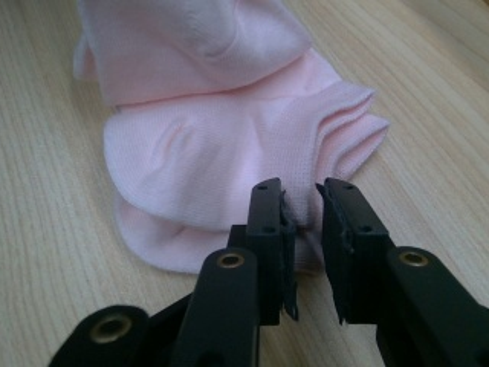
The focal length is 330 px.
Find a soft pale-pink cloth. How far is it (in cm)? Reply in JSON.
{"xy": [246, 118], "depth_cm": 10.6}
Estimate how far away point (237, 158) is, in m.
0.098
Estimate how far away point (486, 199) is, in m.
0.126
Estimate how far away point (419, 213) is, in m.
0.122
